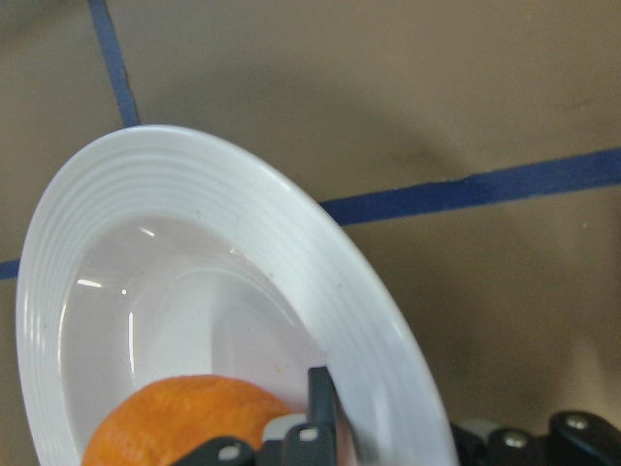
Q: Does the surface at <209, 403> lie farther from the camera than the surface at <448, 433>?
A: yes
Q: Does the surface at <415, 216> lie farther from the camera than the surface at <158, 281>?
A: no
Q: Does the surface at <188, 83> lie farther from the camera than the surface at <493, 261>?
A: yes
Q: distance camera the surface at <446, 67>
Give it in metres. Use a full sentence.
A: The picture puts the surface at <446, 67> at a depth of 0.133 m.
